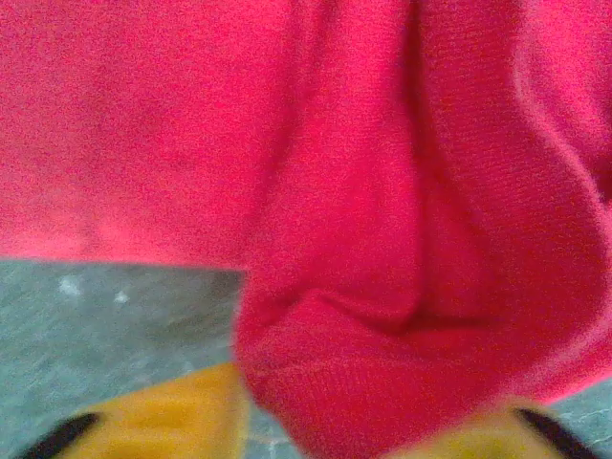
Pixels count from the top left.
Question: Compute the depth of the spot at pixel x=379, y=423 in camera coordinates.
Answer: Close to 2.7 in.

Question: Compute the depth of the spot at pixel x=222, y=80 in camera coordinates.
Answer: Close to 3.1 in.

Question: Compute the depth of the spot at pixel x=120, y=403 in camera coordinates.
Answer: Close to 2.7 in.

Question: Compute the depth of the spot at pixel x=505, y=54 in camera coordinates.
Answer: Close to 3.2 in.

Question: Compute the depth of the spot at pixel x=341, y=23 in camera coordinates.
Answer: Close to 3.1 in.

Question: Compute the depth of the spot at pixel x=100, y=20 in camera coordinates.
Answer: Close to 2.9 in.

